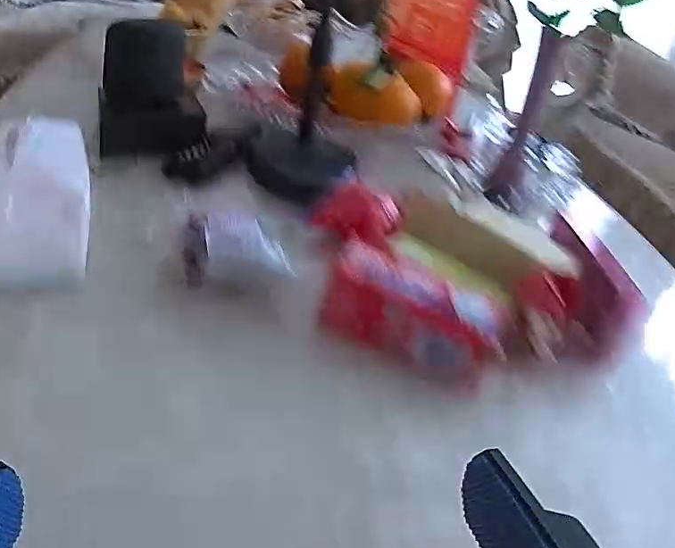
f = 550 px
How far is it from the surface at (392, 247) over to the surface at (504, 324)?
A. 9.0 cm
B. 14.2 cm
C. 22.3 cm
D. 35.1 cm

A.

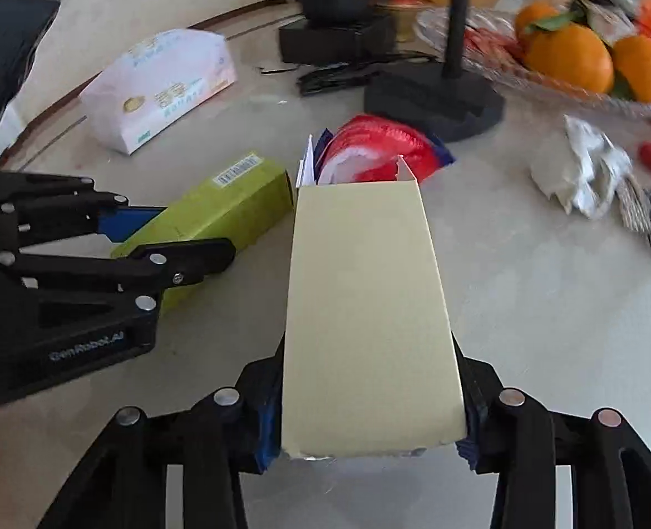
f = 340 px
How far is it from the surface at (532, 168) over to the surface at (130, 193)?
A. 27.9 cm
B. 13.5 cm

A.

